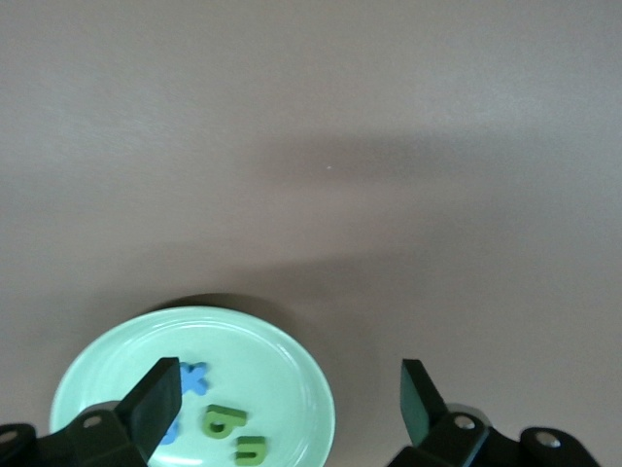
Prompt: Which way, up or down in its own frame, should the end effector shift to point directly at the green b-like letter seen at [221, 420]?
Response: Down

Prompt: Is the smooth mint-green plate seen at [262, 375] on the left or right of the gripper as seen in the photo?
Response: Left

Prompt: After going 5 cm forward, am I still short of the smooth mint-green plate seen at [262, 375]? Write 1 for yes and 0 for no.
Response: 1

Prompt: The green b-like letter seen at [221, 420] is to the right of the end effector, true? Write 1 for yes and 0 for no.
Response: 0

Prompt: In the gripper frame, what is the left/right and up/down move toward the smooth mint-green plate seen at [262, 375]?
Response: Left: 30 mm; down: 56 mm

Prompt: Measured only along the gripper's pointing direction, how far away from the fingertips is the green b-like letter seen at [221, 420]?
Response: 118 mm

